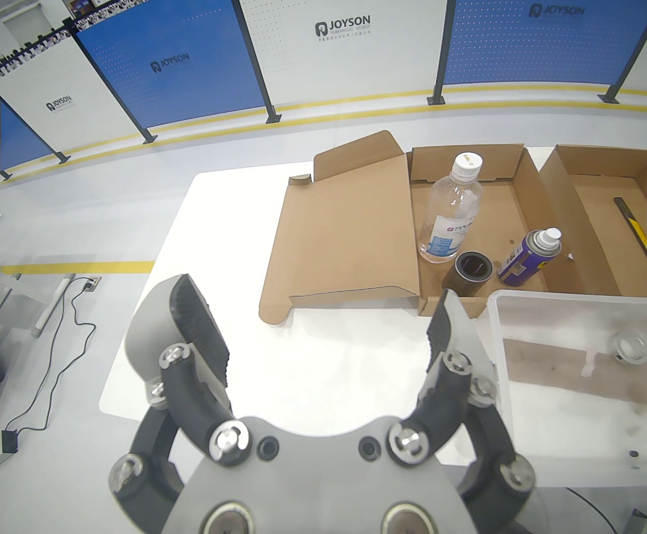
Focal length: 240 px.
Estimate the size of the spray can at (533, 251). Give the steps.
Physical span ~ 11.0 cm
Edge pixels: (500, 280), (559, 230)
Span in pixels = sqrt((559 - 500)**2 + (280 - 230)**2) = 77 px
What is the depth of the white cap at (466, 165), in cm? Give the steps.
Physical span ~ 3.4 cm
Edge pixels: (460, 181), (472, 153)
Span in pixels = sqrt((472 - 460)**2 + (181 - 153)**2) = 30 px
Distance from the camera = focal length * physical span / span in pixels = 240 * 3.4 / 30 = 27.2 cm
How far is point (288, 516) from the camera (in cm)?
4.9
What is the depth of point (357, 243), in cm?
41.7
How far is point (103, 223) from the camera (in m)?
1.96
